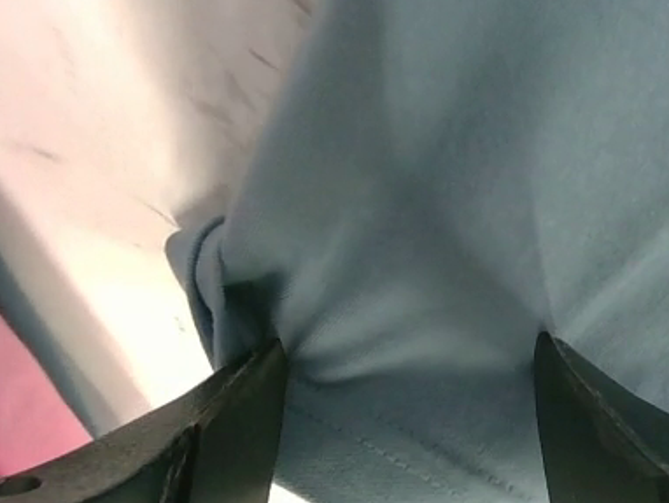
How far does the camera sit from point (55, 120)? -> 140 mm
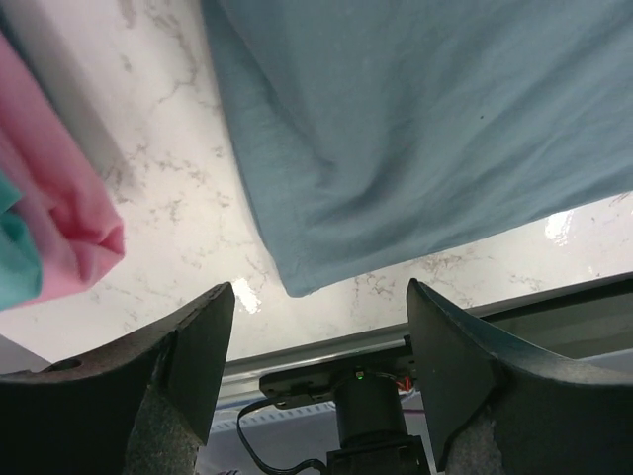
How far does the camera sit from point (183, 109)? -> 179 mm
